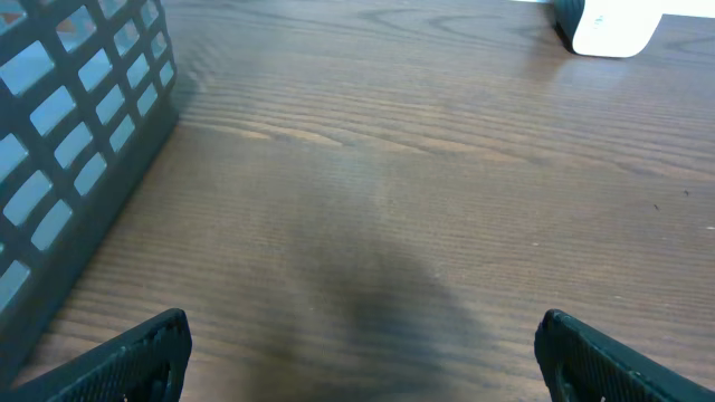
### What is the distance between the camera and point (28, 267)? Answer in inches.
6.6 inches

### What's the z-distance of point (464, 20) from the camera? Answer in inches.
18.7 inches

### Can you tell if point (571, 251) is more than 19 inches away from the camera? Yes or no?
no

